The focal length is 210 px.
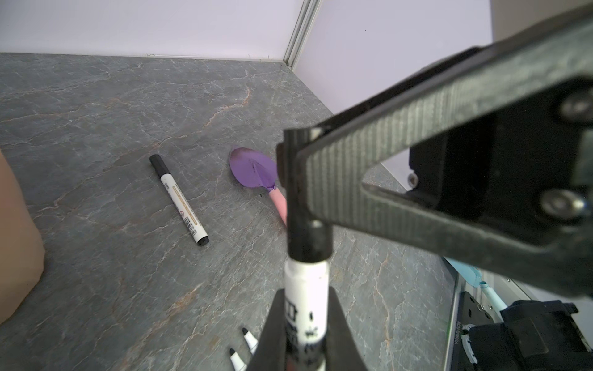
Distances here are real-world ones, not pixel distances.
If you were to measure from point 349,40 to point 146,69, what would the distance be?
1.692 feet

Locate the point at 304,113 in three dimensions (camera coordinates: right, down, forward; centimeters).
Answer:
(1.1, -16.6, 54.3)

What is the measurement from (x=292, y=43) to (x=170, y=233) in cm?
65.8

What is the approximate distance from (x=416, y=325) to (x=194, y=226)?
0.356m

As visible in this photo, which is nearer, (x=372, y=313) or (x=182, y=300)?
(x=182, y=300)

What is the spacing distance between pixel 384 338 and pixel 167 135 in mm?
425

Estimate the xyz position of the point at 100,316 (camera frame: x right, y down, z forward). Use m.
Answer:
(-0.180, 0.112, 0.187)

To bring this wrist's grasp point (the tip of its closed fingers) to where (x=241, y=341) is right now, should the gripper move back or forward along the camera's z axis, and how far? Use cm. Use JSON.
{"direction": "forward", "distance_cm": 12.6}

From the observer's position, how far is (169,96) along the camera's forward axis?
0.371 metres

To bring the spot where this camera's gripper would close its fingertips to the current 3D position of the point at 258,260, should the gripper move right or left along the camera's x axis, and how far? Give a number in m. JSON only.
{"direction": "left", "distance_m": 0.055}

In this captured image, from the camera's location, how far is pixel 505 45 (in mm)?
47

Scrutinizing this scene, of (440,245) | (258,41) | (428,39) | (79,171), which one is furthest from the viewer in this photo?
(258,41)

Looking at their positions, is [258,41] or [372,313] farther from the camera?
[258,41]

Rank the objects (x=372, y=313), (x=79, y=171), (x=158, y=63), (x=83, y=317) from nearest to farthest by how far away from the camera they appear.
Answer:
(x=83, y=317)
(x=79, y=171)
(x=372, y=313)
(x=158, y=63)

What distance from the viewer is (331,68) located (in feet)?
2.159

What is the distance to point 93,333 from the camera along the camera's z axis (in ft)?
0.590

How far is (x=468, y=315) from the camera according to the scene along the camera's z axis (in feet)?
1.252

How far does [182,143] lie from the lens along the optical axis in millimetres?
329

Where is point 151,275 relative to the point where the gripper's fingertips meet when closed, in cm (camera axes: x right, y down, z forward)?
(-15.6, 4.1, 12.5)

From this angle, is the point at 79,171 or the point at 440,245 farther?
the point at 79,171

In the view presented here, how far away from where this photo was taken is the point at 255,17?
53.5 cm

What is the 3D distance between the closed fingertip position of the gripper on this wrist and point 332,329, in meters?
0.037

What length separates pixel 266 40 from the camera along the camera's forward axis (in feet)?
1.991

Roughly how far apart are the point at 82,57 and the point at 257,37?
38.5 centimetres

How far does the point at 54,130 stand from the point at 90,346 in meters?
0.243

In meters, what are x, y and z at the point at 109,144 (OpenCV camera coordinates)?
(-0.255, -0.047, 0.277)

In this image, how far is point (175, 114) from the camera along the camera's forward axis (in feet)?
1.166
